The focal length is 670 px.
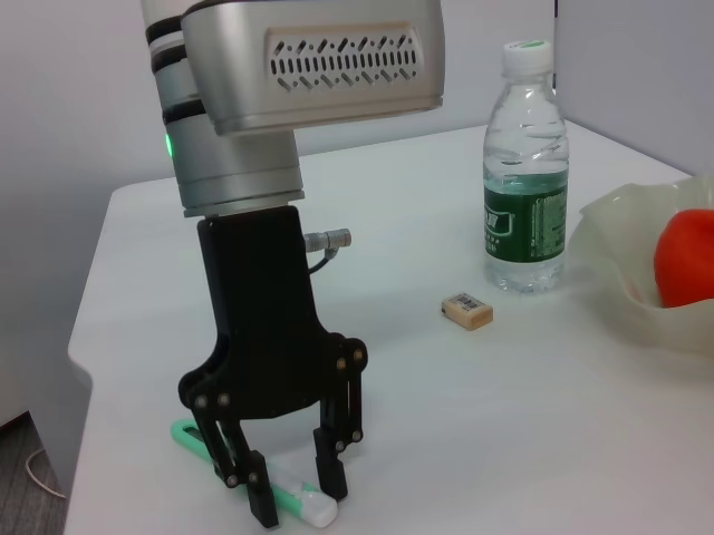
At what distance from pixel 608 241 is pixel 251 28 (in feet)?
1.13

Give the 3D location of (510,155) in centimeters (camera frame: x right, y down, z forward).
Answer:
(10.0, -7.8, 46.5)

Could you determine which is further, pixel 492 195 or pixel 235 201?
pixel 492 195

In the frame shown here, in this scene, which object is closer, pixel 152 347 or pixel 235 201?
pixel 235 201

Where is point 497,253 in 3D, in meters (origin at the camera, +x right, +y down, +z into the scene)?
(0.099, -0.012, 0.505)

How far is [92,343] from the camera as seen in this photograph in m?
0.51

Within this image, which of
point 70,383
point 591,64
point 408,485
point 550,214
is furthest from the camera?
point 70,383

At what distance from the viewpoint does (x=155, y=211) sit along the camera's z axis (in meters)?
0.76

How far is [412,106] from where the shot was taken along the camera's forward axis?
0.28 metres

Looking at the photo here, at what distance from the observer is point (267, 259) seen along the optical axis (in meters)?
0.30

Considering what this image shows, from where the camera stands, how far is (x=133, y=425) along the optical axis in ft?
1.37

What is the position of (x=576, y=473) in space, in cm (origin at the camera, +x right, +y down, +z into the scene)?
(10.7, 10.4, 34.6)

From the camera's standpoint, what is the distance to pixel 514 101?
0.46 metres

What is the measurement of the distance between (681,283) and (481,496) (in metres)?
0.21

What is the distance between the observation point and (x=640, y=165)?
73.7cm

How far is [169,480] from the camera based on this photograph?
370 millimetres

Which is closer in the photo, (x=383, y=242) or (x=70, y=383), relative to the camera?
(x=383, y=242)

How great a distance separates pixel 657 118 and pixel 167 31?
60.6 centimetres

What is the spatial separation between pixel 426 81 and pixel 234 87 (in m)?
0.08

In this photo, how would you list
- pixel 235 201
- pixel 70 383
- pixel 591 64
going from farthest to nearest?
pixel 70 383 > pixel 591 64 > pixel 235 201

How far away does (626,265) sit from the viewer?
50.3 cm

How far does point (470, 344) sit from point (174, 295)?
258 mm
